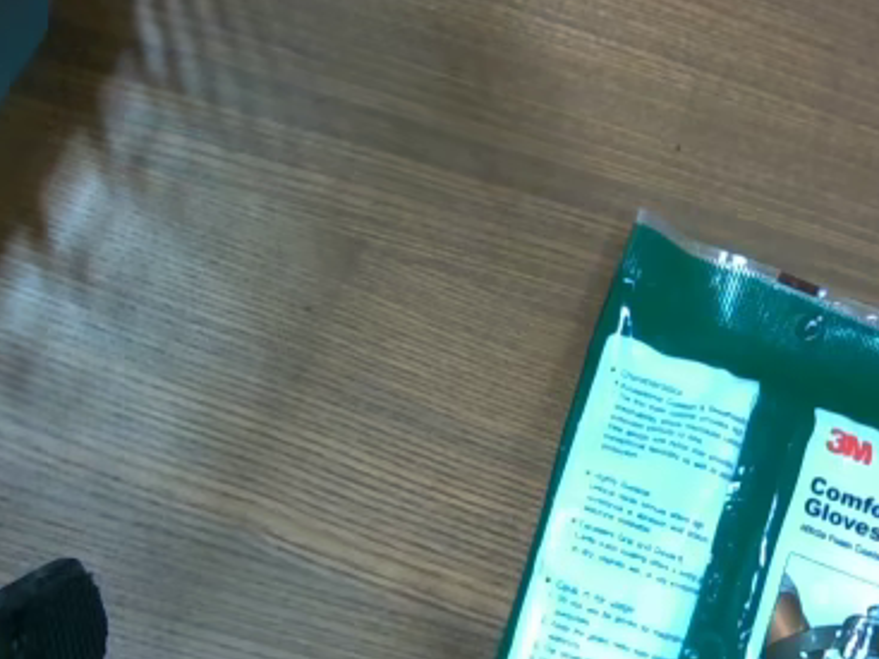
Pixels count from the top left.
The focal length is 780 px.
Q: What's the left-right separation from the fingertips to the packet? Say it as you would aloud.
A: Right: three inches
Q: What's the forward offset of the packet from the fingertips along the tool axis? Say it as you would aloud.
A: Five inches
